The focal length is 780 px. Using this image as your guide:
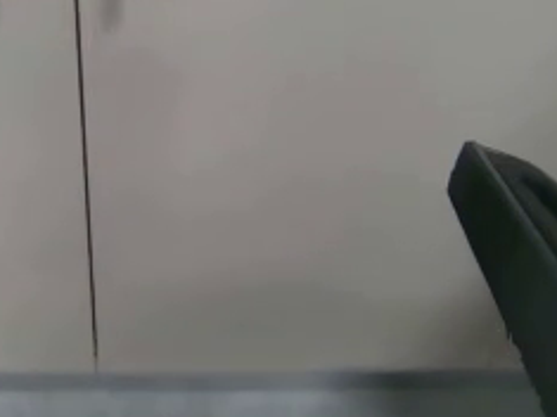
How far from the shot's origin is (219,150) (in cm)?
62.1

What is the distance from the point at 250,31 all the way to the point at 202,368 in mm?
411

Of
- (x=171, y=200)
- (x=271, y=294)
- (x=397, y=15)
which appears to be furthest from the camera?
(x=271, y=294)

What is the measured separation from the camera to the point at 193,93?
1.896ft

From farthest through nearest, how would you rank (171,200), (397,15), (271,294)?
(271,294), (171,200), (397,15)

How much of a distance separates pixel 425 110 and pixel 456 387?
1.580 ft

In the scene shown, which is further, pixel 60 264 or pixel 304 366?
pixel 304 366

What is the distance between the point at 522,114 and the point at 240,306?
0.302 m

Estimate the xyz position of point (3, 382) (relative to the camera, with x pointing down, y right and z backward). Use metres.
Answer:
(0.214, -0.334, -0.902)

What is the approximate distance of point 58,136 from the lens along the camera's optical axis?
0.585m

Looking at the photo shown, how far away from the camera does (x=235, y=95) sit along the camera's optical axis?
58.6 centimetres

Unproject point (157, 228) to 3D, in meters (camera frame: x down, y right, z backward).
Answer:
(0.018, -0.107, -0.674)

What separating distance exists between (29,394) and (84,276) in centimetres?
28.3

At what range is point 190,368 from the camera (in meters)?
0.827

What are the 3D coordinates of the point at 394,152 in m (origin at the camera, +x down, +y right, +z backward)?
(-0.045, 0.088, -0.652)

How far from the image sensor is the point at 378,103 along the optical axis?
0.614 meters

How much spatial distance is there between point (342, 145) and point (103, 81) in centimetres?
19.8

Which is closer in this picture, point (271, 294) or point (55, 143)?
point (55, 143)

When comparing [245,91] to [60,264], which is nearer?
[245,91]

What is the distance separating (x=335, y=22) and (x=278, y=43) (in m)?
0.041

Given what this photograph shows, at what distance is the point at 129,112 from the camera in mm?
581

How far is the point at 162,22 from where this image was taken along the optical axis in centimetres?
53.2

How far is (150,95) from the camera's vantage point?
573 mm
